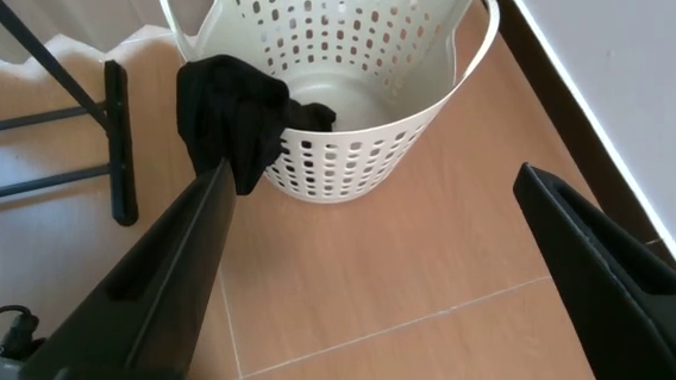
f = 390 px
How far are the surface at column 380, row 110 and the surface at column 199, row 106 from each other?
The segment joining the surface at column 380, row 110 and the surface at column 199, row 106 has a length of 46.5 centimeters.
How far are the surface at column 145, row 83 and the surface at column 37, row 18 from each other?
The segment joining the surface at column 145, row 83 and the surface at column 37, row 18 has a length of 25.9 centimeters.
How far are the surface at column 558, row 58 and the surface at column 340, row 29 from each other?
The segment joining the surface at column 558, row 58 and the surface at column 340, row 29 has a length of 50.4 centimeters.
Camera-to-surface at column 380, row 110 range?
Seen from the camera, the surface at column 380, row 110 lies at a depth of 88.2 centimeters.
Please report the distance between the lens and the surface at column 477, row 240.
In camera coordinates, the surface at column 477, row 240 has a depth of 80.5 centimeters.
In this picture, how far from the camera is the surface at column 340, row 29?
From the lens, the surface at column 340, row 29 is about 80.1 centimeters away.
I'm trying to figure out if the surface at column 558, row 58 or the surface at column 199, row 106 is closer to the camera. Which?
Weighing the surface at column 558, row 58 against the surface at column 199, row 106 for camera distance, the nearer is the surface at column 199, row 106.
